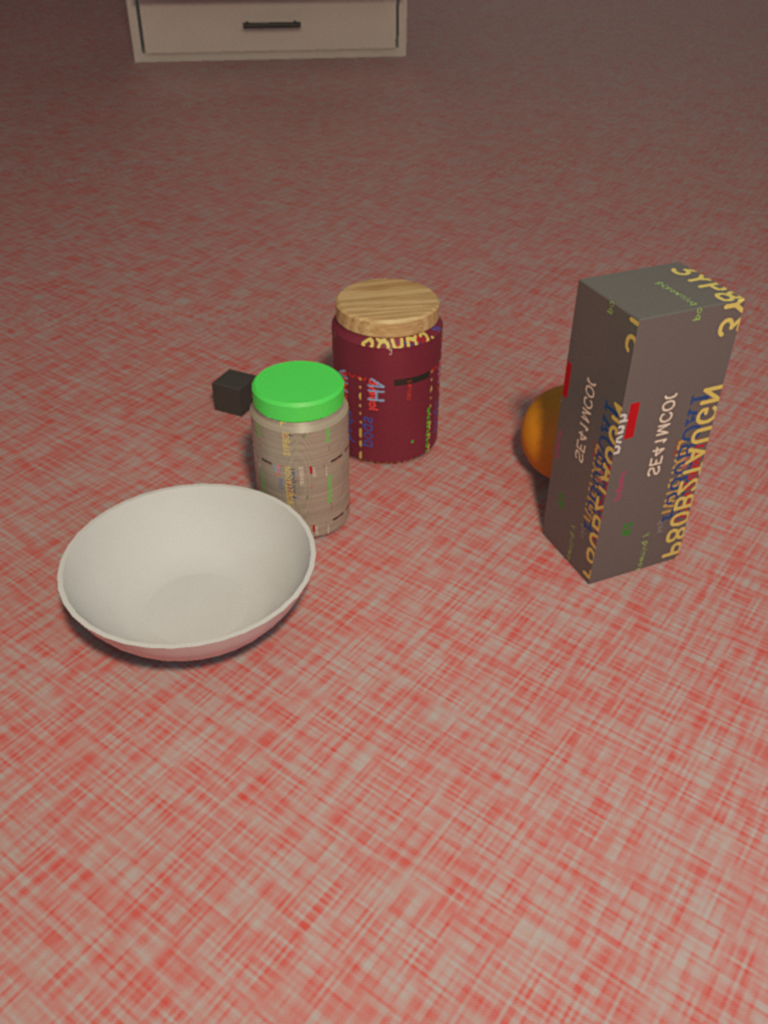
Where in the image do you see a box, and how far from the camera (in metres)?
[636,415], 0.550 metres

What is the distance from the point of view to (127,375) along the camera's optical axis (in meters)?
0.857

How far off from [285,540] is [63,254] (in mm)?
662

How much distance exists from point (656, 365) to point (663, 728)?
211 mm

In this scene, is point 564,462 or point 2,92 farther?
point 2,92

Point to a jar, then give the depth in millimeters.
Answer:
[389,367], 682 millimeters

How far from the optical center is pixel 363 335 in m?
0.676

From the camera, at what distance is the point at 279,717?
532 millimetres

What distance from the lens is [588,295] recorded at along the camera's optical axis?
54.6 cm

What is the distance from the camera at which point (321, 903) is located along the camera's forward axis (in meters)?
0.441

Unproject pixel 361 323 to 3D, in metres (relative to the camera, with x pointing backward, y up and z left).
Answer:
(-0.670, 0.139, 0.017)

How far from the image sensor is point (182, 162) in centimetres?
139.1

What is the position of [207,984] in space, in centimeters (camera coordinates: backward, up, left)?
(-41.0, -21.3, 7.9)

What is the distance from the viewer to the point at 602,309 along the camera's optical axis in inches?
21.13

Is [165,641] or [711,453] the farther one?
[711,453]

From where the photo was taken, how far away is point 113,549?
61.1 cm

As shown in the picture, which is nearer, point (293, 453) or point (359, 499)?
point (293, 453)

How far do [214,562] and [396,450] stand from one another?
0.180 metres

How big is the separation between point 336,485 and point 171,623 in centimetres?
14.8
